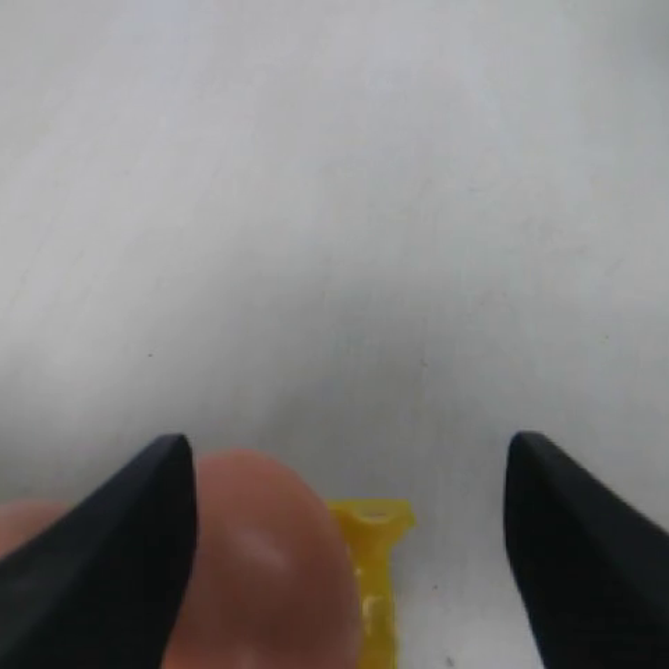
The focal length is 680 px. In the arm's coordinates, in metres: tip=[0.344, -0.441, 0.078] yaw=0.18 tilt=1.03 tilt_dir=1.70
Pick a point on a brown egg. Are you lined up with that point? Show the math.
Brown egg: at (271, 602)
Going straight down, the gripper lands at: (335, 555)
Gap right in the picture ≈ -0.013 m
Gap up in the picture ≈ -0.011 m
Picture right, in the arm's axes = (cos(yaw), sin(yaw)) = (cos(0.18), sin(0.18)) = (0.984, 0.179)
Picture up, in the arm's axes = (-sin(yaw), cos(yaw)) = (-0.179, 0.984)
Move = gap right · picture right + gap up · picture up = -0.013 · (0.984, 0.179) + (-0.011) · (-0.179, 0.984) = (-0.011, -0.013) m
New position = tip + move = (0.344, -0.441) + (-0.011, -0.013) = (0.333, -0.454) m
Length of the move = √((-0.011)² + (-0.013)²) = 0.017 m
Lined up (within 0.02 m)? 0.017 < 0.02, so yes
